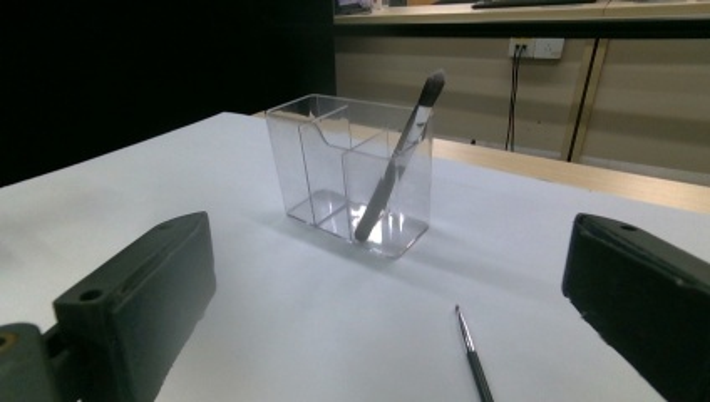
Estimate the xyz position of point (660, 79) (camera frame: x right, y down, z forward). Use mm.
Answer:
(961, -378, 1133)

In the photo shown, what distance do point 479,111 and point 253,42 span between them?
0.950 metres

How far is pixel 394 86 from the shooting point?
1676 millimetres

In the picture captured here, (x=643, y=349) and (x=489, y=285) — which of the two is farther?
(x=489, y=285)

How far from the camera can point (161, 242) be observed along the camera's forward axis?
0.069 m

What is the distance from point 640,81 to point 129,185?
1446mm

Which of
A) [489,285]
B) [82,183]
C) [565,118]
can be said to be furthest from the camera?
[565,118]

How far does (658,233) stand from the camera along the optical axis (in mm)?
280

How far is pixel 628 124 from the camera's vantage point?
4.048ft

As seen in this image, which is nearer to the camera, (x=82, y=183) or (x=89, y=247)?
(x=89, y=247)

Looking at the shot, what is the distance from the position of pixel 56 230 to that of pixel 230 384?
0.289 metres

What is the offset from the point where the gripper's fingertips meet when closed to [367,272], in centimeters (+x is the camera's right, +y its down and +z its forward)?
(0.1, 4.7, 15.9)

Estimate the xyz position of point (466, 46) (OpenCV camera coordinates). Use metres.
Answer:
(0.435, -0.599, 1.409)

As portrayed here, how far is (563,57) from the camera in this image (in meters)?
1.254

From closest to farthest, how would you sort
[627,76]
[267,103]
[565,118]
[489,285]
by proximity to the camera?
[489,285]
[627,76]
[565,118]
[267,103]

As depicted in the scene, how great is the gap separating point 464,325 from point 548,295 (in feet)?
0.209

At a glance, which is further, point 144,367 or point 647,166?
point 647,166

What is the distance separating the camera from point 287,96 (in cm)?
148.3

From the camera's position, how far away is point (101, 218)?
0.375m

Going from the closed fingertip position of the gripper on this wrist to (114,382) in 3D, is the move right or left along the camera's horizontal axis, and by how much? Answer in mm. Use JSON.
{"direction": "left", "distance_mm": 46}

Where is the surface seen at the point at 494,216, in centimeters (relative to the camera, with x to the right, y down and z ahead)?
(12.3, 1.5, 31.7)

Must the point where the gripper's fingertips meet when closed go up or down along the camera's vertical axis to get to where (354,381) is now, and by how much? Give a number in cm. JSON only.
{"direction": "down", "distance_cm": 9.2}

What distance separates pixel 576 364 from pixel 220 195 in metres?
0.346

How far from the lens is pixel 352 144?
1.058ft

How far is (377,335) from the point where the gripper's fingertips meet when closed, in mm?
134

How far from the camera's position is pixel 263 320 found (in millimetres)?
240

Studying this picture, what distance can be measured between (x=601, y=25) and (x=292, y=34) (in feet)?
3.327
